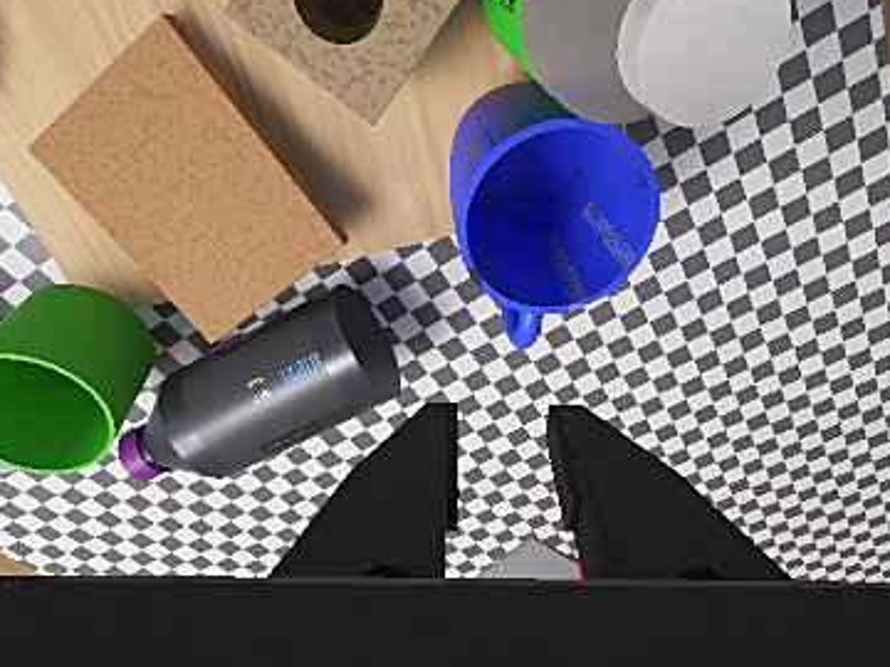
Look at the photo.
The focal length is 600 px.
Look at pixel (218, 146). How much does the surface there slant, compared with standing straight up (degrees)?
78

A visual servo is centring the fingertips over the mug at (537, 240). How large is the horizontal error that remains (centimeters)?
3.9

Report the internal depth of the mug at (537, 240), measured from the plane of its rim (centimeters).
8.6

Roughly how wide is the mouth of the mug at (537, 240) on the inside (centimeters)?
6.7

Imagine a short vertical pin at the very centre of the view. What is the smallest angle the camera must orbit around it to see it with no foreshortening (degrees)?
57

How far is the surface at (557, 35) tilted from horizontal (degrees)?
68

